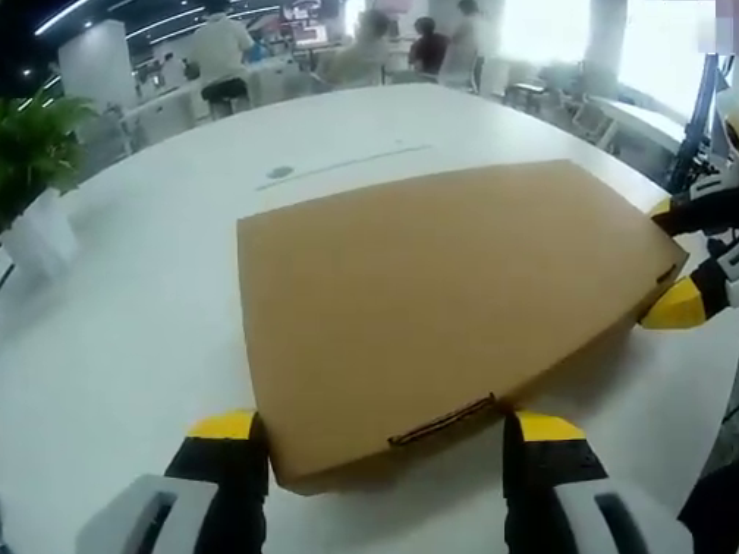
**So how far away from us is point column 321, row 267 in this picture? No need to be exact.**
Somewhere near 15 cm.

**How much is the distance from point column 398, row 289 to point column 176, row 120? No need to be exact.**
roughly 314 cm

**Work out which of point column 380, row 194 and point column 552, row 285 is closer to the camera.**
Looks like point column 552, row 285.

